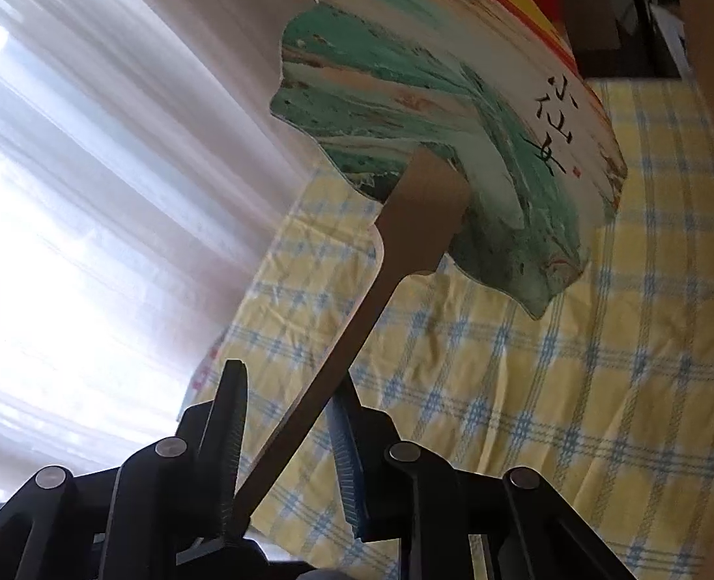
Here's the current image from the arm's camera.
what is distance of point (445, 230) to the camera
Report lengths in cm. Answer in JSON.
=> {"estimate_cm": 12.3}
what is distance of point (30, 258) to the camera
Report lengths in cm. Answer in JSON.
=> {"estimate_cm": 33.4}
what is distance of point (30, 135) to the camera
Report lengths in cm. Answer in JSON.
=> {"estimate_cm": 28.8}
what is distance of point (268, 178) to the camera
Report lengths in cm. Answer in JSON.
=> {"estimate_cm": 46.6}
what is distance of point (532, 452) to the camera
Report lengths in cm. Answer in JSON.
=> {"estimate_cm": 18.1}
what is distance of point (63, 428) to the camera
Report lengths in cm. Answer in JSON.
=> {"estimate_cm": 38.9}
